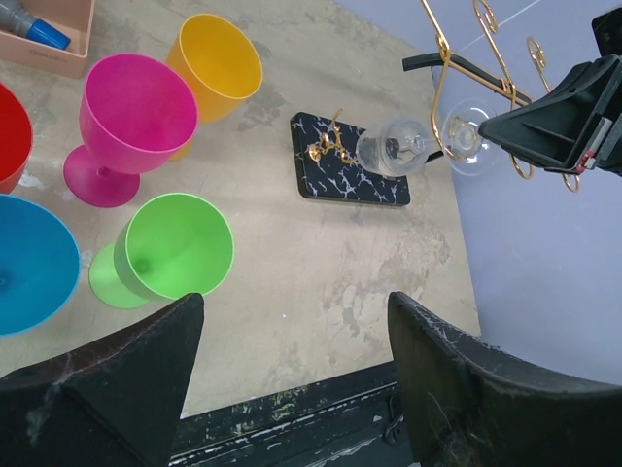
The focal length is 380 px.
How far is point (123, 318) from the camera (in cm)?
39.8
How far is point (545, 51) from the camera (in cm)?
79.8
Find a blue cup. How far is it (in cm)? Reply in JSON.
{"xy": [40, 253], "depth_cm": 27.0}
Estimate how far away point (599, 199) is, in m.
0.71
